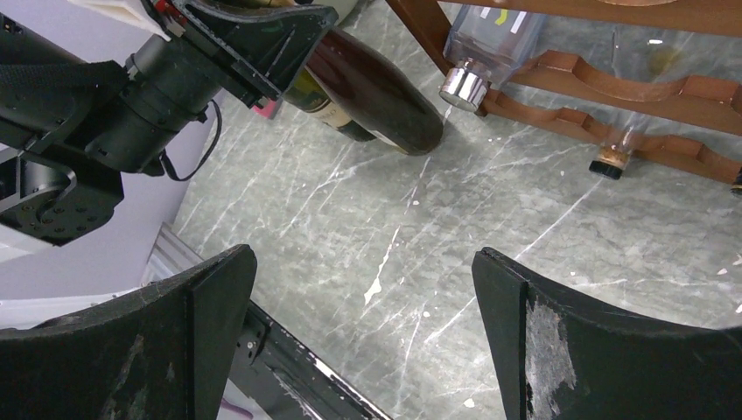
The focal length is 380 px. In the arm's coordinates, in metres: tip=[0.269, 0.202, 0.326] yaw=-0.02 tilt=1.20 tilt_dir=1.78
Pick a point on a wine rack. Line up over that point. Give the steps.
Wine rack: pixel (699, 100)
Where the gripper would land: (523, 289)
Offset right in the picture ≈ 0.148 m
Offset up in the picture ≈ 0.109 m
Picture right, in the arm's axes = (cos(yaw), sin(yaw)) = (cos(-0.02), sin(-0.02)) = (1.000, -0.020)
Picture up, in the arm's axes = (-sin(yaw), cos(yaw)) = (0.020, 1.000)
Move = offset right × picture right + offset up × picture up = 0.148 × (1.000, -0.020) + 0.109 × (0.020, 1.000) = (0.150, 0.106) m
Goal = tip + move = (0.269, 0.202) + (0.150, 0.106) = (0.419, 0.308) m
Distance to move = √(0.150² + 0.106²) = 0.184 m
Lined up before moving (within 0.02 m)? 0.184 ≥ 0.02, so no
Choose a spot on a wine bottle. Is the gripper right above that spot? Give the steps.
Wine bottle: pixel (304, 95)
Where the gripper would land: (523, 289)
Offset right in the picture ≈ -0.189 m
Offset up in the picture ≈ 0.217 m
Picture right, in the arm's axes = (cos(yaw), sin(yaw)) = (cos(-0.02), sin(-0.02)) = (1.000, -0.020)
Picture up, in the arm's axes = (-sin(yaw), cos(yaw)) = (0.020, 1.000)
Move = offset right × picture right + offset up × picture up = -0.189 × (1.000, -0.020) + 0.217 × (0.020, 1.000) = (-0.185, 0.221) m
Goal = tip + move = (0.269, 0.202) + (-0.185, 0.221) = (0.084, 0.423) m
Distance to move = √((-0.185)² + 0.221²) = 0.288 m
Lined up (within 0.02 m)? 0.288 ≥ 0.02, so no
